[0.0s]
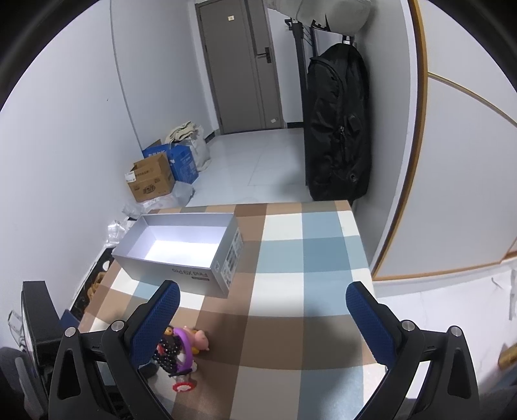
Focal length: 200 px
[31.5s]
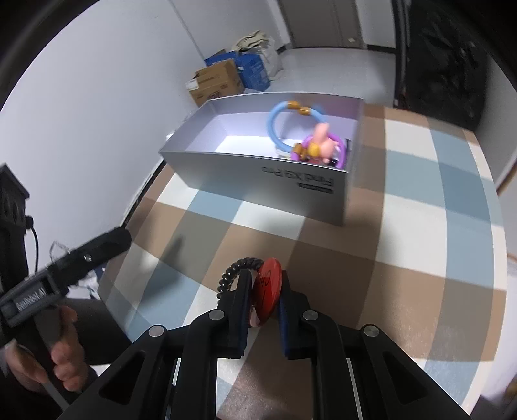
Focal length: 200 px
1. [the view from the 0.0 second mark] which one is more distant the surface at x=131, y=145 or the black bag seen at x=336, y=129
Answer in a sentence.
I think the surface at x=131, y=145.
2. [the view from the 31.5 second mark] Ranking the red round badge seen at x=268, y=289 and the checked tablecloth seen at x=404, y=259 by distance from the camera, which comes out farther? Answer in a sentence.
The checked tablecloth is deeper.
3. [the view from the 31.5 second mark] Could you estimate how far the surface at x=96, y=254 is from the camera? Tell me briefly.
Maybe 9.2 centimetres.
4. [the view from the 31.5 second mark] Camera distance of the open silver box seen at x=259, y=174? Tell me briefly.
13.9 centimetres, roughly.
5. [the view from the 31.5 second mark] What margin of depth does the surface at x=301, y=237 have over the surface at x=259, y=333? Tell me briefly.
About 2.8 centimetres.
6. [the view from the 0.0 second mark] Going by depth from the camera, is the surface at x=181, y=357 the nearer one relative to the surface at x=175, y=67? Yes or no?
Yes
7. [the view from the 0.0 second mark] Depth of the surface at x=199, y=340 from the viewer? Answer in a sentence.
It's about 17.5 centimetres away.
